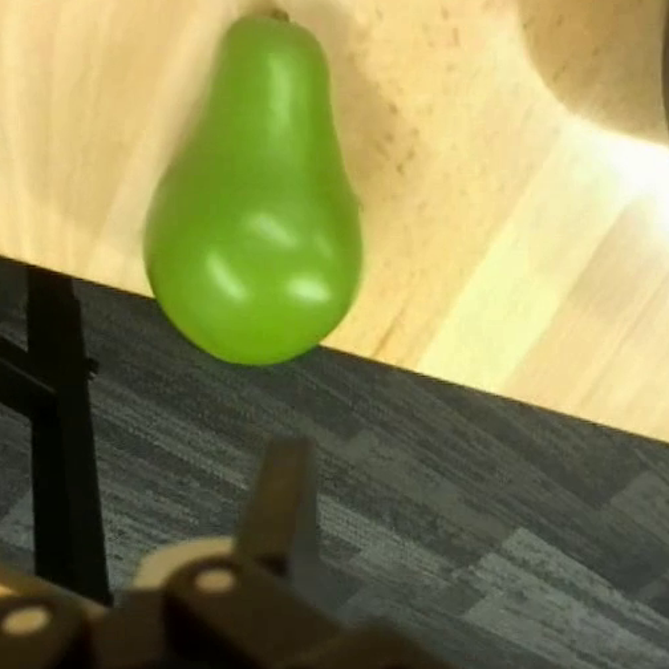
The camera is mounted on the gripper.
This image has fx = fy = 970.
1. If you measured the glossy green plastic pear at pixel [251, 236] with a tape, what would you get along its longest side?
93 millimetres.
